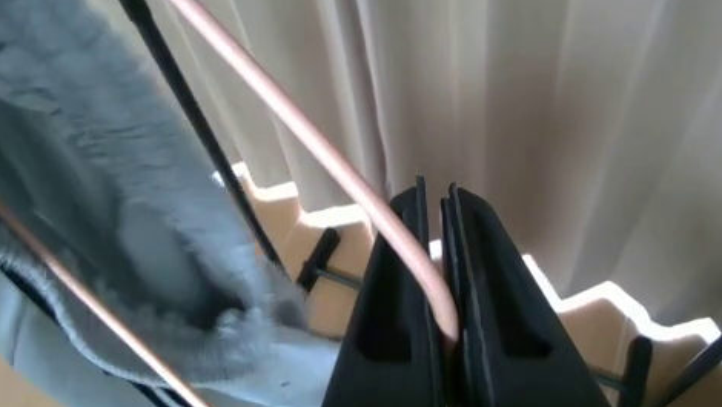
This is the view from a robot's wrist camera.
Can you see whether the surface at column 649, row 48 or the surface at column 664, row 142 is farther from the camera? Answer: the surface at column 664, row 142
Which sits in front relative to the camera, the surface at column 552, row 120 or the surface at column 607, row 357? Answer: the surface at column 552, row 120
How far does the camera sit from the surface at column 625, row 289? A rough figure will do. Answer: 1.00 metres
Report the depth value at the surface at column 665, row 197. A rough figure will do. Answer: 0.75 metres
